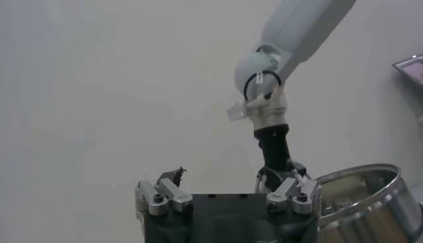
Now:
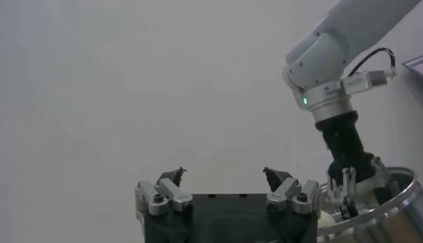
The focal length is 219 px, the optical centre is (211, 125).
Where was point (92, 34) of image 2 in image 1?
[84, 25]
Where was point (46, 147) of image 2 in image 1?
[34, 139]
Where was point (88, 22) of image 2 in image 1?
[80, 12]
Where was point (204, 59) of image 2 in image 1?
[198, 54]
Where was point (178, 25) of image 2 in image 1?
[173, 19]
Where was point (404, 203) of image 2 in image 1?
[387, 197]
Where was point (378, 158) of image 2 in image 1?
moved
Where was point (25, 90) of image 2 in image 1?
[12, 80]
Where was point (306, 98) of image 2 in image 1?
moved
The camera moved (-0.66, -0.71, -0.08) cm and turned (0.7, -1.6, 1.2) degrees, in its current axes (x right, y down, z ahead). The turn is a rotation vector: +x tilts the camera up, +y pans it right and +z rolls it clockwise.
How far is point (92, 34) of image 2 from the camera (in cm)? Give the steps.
Match in image 1: (84, 25)
Lens distortion: small
With the camera's turn undone = (84, 25) rotated by (-0.7, 1.6, -1.2) degrees = (91, 32)
Shift in y = 32 - 34 = -2 px, too small to triangulate
Depth by eye ≈ 77.7 cm
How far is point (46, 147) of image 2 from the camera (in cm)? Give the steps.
Match in image 1: (34, 139)
Lens distortion: small
With the camera's turn undone = (34, 139) rotated by (-0.7, 1.6, -1.2) degrees = (44, 145)
Shift in x = 44 - 46 = -2 px, too small to triangulate
Depth by eye ≈ 68.6 cm
